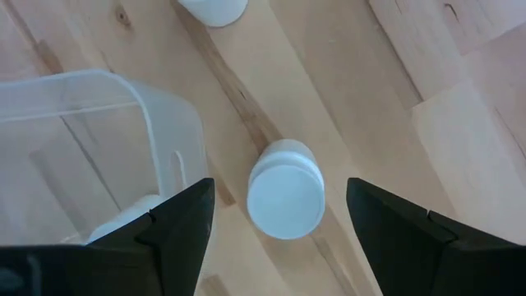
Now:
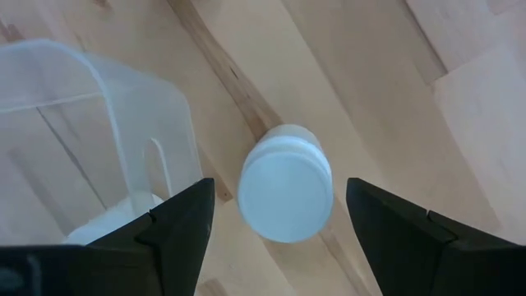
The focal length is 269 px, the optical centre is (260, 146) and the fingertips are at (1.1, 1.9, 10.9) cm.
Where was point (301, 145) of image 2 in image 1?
[299, 159]
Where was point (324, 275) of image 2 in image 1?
[313, 272]
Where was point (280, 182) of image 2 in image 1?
[282, 189]
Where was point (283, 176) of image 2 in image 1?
[285, 185]
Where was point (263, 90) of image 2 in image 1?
[267, 110]
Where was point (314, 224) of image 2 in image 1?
[307, 225]
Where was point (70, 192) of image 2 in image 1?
[87, 194]
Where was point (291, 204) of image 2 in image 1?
[290, 208]
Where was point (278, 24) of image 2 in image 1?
[282, 54]
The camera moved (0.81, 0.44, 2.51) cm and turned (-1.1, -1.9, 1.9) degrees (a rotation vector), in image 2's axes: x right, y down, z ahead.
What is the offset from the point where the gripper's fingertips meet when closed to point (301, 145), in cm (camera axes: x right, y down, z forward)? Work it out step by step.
Same point in image 1: (299, 159)
Lens distortion: small
With the camera's turn undone = (299, 159) rotated by (1.1, 1.9, -1.9) degrees = (308, 152)
Parallax in x = 308 - 301 = 7 px, too small to triangulate
Depth ≈ 10.6 cm
Right of the camera = (x - centre x) * depth / focal length = (301 - 260) * 10.6 / 269 = 1.6 cm
Down from the camera = (y - centre y) * depth / focal length = (145 - 146) * 10.6 / 269 = 0.0 cm
From the fingertips = (right, down, depth) - fingertips = (1.6, 0.0, 10.6) - (1.1, 1.9, 10.9) = (0.5, -1.9, -0.3) cm
Between the fingers? no
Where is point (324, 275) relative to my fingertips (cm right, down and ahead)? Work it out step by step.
Same point in image 1: (313, 272)
Lens distortion: small
With the camera's turn undone = (313, 272) rotated by (1.1, 1.9, -1.9) degrees = (326, 265)
Parallax in y = 265 - 275 = -10 px
Pixels from centre = 265 - 146 = 119 px
Depth = (focal length * move down - pixels from centre * move ahead) / parallax = (269 * 0.44 - 119 * 2.51) / (-10) = (118.36 - 298.69) / (-10) = -180.33 / (-10) = 18.0 cm
Right of the camera = (x - centre x) * depth / focal length = (324 - 260) * 18.0 / 269 = 4.3 cm
Down from the camera = (y - centre y) * depth / focal length = (275 - 146) * 18.0 / 269 = 8.6 cm
From the fingertips = (right, down, depth) - fingertips = (4.3, 8.6, 18.0) - (1.1, 1.9, 10.9) = (3.2, 6.7, 7.1) cm
Between the fingers? no
